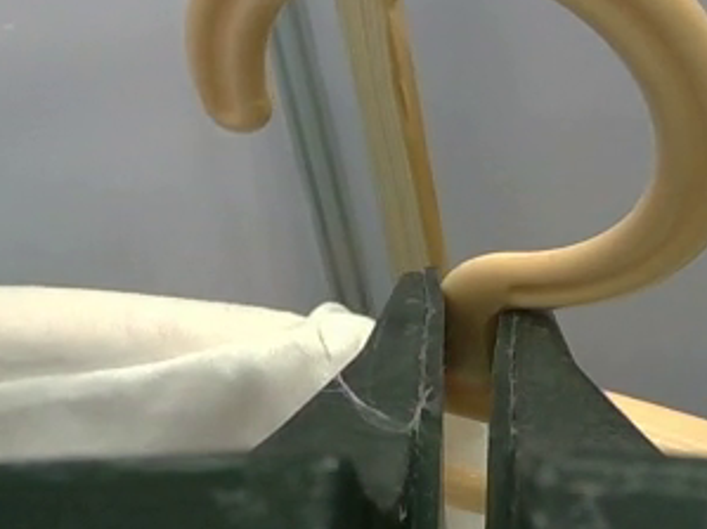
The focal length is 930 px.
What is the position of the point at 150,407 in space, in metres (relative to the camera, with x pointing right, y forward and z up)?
(-0.034, 0.169, -0.024)

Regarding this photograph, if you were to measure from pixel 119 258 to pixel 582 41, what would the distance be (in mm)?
405

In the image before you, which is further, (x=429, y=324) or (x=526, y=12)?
(x=526, y=12)

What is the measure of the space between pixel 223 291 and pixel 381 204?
27.4 centimetres

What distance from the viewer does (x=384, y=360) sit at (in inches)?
4.28

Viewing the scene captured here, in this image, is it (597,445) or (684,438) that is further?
(684,438)

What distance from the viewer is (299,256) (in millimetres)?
921

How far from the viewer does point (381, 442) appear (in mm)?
85

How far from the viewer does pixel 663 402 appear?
76.7 cm

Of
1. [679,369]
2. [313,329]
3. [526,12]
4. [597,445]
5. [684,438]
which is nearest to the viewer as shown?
[597,445]

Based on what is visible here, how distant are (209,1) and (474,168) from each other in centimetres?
69.9

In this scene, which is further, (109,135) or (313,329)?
(109,135)

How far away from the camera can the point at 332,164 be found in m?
0.899

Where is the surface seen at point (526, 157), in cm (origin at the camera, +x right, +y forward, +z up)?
(14.2, 74.8, 8.8)

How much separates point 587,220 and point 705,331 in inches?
5.03

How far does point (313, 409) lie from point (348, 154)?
0.806 m

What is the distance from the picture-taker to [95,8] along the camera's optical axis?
0.726 m

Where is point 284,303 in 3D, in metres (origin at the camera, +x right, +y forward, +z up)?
(-0.063, 0.917, -0.036)

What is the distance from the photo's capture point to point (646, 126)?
659mm

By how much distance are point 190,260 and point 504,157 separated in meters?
0.287

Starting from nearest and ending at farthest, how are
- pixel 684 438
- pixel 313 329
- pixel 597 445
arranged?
pixel 597 445 → pixel 684 438 → pixel 313 329

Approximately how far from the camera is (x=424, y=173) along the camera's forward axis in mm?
598

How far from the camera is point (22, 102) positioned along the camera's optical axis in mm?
699
